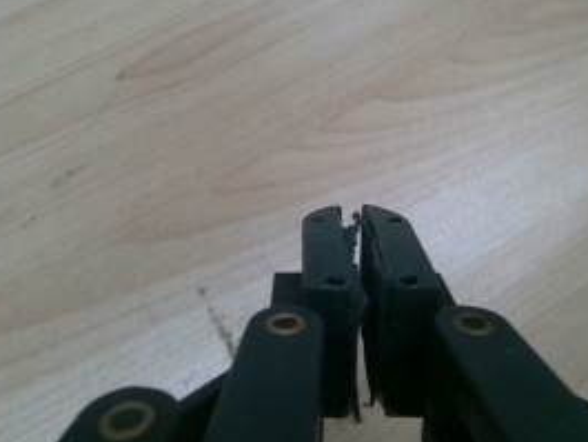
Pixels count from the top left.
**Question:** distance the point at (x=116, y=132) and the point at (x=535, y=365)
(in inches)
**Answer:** approx. 5.6 in

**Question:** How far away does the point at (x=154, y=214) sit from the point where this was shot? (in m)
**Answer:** approx. 0.149 m

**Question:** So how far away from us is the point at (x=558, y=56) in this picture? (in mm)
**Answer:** approx. 170 mm

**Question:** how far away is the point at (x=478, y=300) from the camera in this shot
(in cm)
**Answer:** approx. 13.9 cm

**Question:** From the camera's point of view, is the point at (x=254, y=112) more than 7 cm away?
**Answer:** yes

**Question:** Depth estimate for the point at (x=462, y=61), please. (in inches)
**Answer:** approx. 6.7 in

